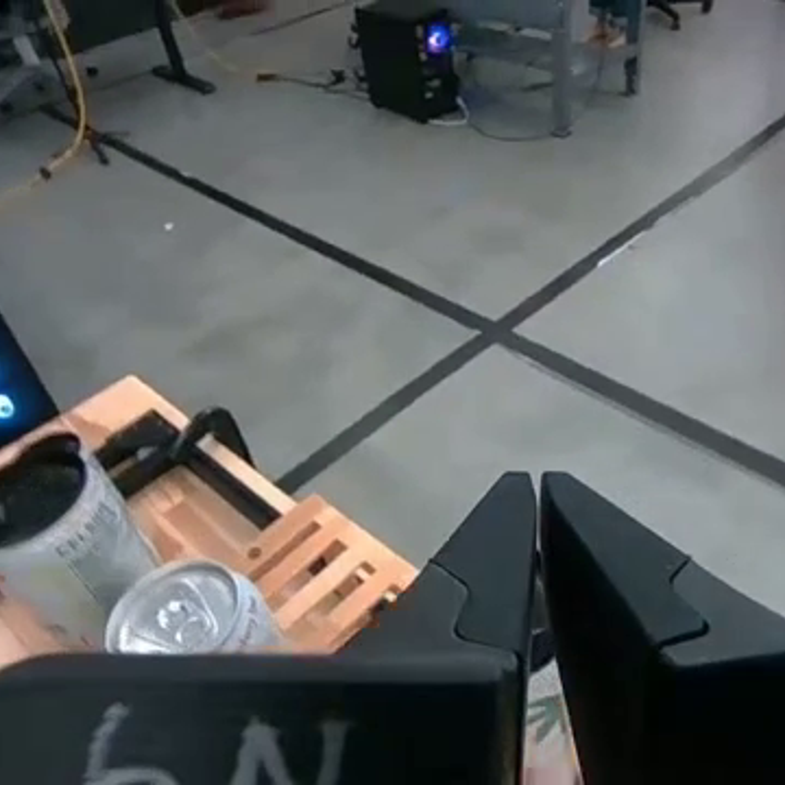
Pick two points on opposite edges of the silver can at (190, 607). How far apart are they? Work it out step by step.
True span ≈ 6.1 cm
Edges: (116, 607), (267, 607)
Apparent span = 267 - 116 = 151 px
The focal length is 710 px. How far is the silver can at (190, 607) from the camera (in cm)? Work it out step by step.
Distance = focal length · true span / apparent span = 710 · 6.1 / 151 = 28.7 cm
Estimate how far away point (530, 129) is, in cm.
331.8
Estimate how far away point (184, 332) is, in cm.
238.5
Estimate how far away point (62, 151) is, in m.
3.642
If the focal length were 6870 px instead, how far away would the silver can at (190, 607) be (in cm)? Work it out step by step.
Distance = focal length · true span / apparent span = 6870 · 6.1 / 151 = 277.5 cm
